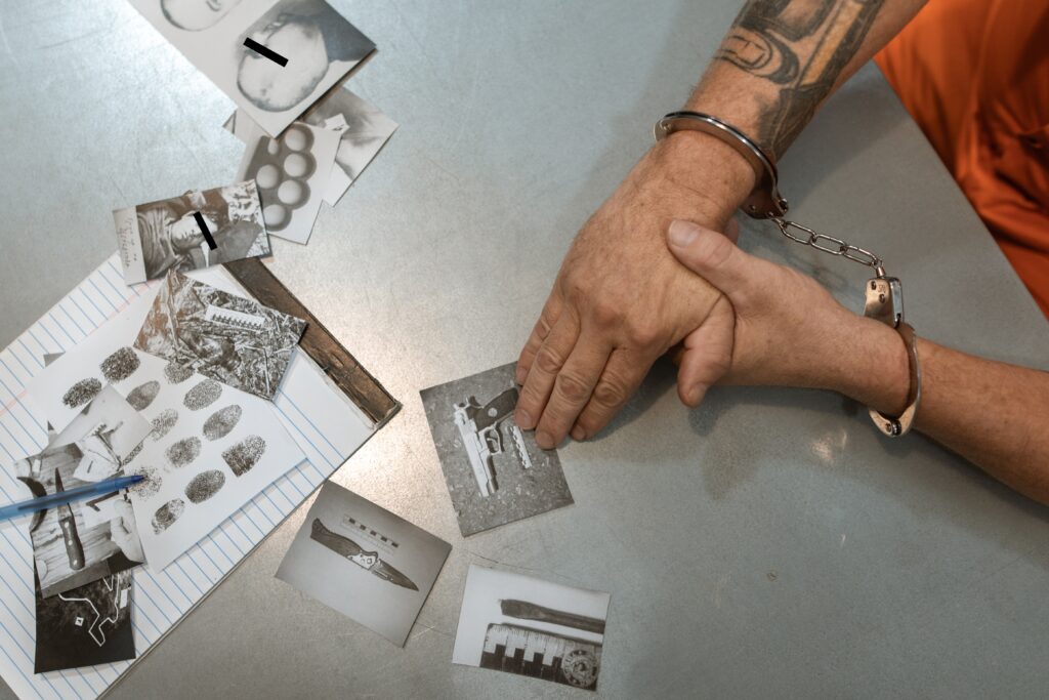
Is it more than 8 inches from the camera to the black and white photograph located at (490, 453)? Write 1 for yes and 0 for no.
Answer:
1
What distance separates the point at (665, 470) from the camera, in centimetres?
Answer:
46.1 centimetres
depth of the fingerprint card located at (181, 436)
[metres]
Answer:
0.468 metres
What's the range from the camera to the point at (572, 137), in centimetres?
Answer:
51.2 centimetres
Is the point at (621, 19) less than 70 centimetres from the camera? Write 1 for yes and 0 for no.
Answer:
1
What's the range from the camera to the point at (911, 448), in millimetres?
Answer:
463 millimetres
